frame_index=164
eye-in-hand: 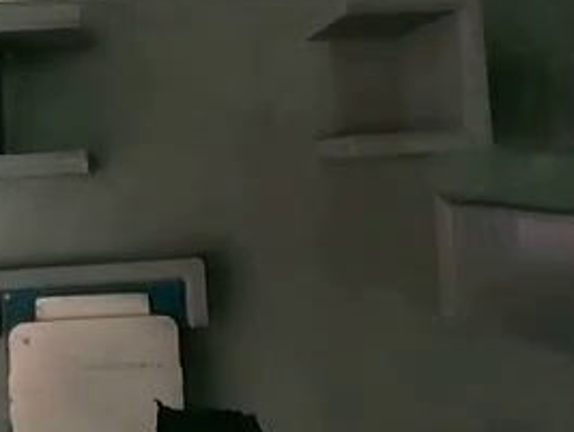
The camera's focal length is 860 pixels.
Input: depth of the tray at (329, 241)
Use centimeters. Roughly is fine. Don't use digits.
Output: Twenty-four centimetres.
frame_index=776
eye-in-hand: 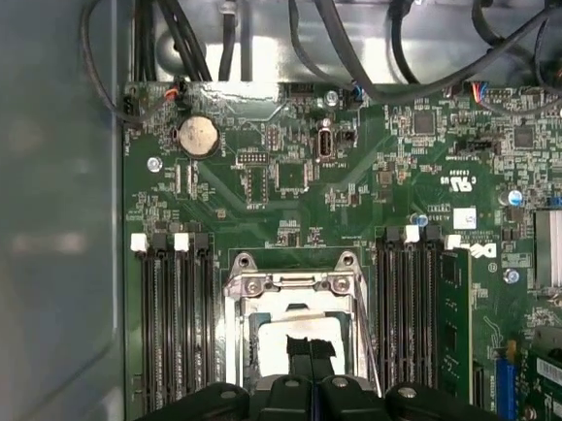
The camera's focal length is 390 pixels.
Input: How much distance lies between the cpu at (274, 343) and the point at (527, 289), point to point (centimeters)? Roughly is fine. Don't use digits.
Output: Fifteen centimetres.
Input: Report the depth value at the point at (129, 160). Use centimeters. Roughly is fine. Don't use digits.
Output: Twenty-one centimetres.
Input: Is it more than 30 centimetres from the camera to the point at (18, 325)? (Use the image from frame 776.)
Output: No.
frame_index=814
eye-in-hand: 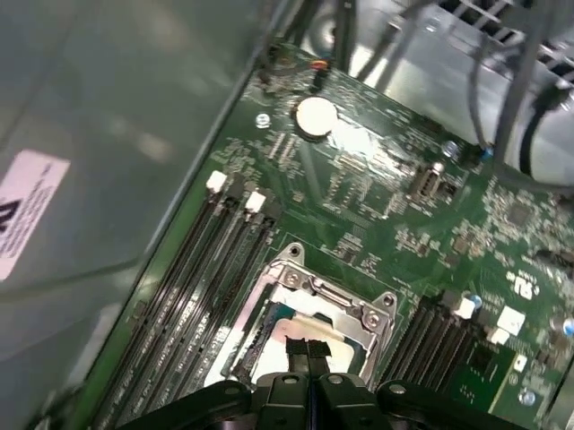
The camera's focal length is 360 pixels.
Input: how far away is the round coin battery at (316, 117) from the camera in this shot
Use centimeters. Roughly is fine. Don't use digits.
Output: Eighteen centimetres.
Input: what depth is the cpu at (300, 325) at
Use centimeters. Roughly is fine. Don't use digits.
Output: Eighteen centimetres.
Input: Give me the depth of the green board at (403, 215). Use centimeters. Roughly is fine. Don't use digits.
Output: Nineteen centimetres.
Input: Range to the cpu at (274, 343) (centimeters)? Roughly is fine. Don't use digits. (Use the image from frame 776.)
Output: Twenty centimetres.
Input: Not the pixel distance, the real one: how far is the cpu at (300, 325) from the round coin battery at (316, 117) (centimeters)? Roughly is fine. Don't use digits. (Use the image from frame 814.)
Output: Eleven centimetres.
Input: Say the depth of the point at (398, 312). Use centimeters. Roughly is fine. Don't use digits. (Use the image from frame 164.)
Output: Twenty-four centimetres.
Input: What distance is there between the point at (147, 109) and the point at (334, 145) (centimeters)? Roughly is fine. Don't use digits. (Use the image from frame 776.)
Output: Ten centimetres.
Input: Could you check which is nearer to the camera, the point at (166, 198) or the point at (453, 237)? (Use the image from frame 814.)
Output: The point at (166, 198).
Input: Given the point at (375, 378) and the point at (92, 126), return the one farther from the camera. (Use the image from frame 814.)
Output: The point at (375, 378).
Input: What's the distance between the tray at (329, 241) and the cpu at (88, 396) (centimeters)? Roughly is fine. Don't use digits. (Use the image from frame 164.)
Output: Eight centimetres.
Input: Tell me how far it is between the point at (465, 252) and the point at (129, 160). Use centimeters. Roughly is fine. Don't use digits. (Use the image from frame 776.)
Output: Eighteen centimetres.
